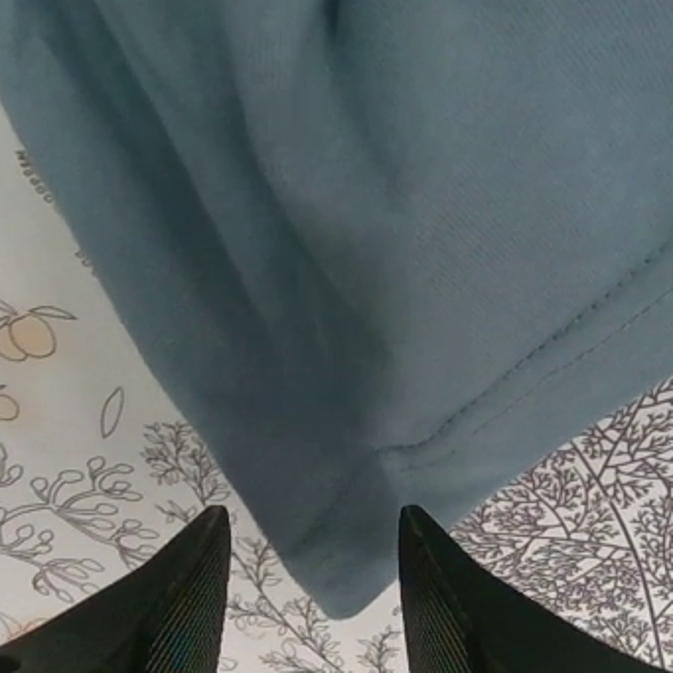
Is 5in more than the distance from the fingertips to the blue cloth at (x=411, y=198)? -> Yep
